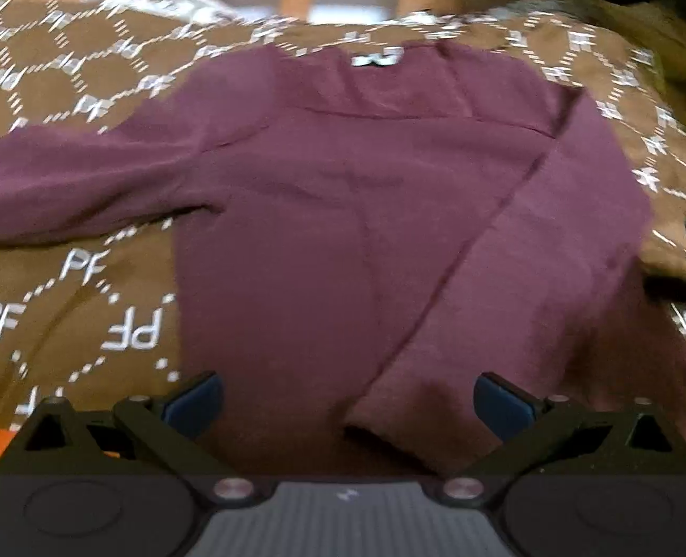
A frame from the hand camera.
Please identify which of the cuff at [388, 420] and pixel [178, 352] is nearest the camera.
cuff at [388, 420]

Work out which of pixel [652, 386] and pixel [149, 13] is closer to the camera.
pixel [652, 386]

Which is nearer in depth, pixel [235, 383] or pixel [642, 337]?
pixel [235, 383]

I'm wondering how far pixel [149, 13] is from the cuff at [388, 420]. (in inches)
19.8

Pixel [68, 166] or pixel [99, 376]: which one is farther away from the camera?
pixel [68, 166]

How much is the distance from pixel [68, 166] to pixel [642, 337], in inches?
16.9

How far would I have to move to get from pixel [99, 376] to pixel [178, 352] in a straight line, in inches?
1.9

